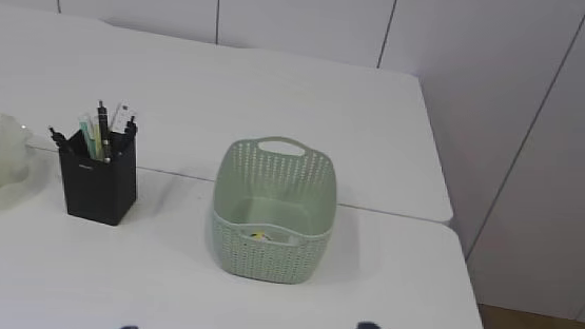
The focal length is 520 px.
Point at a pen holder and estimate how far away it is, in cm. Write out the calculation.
Position in the image: (101, 190)
Edge pixels: (62, 179), (135, 177)
Size in the image = √((135 - 62)² + (179 - 177)²) = 73 px
Real size ≈ 9.4 cm
Distance from the camera = focal length · real size / size in the image = 520 · 9.4 / 73 = 67.0 cm
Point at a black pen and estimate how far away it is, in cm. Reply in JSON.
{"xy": [101, 109], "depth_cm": 66.5}
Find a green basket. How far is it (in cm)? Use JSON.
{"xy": [274, 204], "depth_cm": 77.7}
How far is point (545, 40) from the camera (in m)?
1.142
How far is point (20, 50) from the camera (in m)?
1.105
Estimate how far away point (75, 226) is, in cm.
69.7
